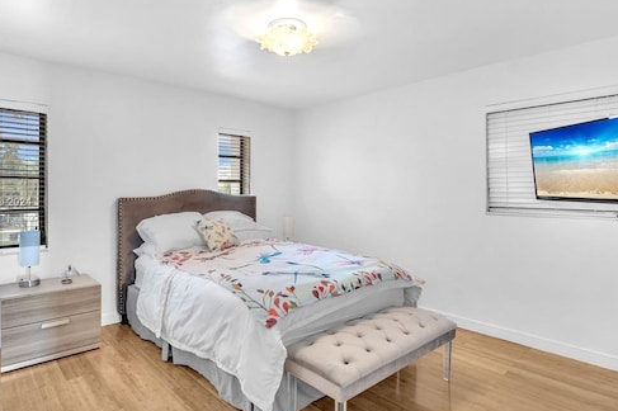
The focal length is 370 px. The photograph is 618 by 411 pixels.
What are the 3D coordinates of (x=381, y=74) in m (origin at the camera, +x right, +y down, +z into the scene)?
(0.73, -1.36, 3.89)

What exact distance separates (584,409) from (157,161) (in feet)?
13.6

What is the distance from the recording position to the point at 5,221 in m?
3.03

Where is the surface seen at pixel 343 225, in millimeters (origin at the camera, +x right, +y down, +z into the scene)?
(435, 261, 4960)

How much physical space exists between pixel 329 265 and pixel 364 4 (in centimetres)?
188

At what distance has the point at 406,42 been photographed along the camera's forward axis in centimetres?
308

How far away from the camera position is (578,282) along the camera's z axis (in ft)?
10.8

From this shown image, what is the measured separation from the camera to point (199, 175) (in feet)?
14.4

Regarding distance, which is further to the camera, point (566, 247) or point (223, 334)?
point (566, 247)

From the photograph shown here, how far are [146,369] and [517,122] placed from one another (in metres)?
3.87

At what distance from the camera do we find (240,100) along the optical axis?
190 inches

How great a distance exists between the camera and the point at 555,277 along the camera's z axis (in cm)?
339

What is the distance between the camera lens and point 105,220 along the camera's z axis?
358cm

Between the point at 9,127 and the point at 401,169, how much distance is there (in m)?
3.96

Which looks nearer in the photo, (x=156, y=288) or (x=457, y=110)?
(x=156, y=288)

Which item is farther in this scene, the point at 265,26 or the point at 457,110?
the point at 457,110

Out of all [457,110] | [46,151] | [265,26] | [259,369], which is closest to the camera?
[259,369]

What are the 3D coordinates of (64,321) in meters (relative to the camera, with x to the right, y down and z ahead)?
(-2.01, 0.95, 2.84)

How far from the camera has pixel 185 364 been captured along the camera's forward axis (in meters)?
2.80

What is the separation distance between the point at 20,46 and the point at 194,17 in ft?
5.34

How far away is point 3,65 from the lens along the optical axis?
9.68ft

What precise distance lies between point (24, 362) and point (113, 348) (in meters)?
0.65

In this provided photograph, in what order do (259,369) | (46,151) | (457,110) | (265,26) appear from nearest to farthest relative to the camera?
(259,369)
(265,26)
(46,151)
(457,110)
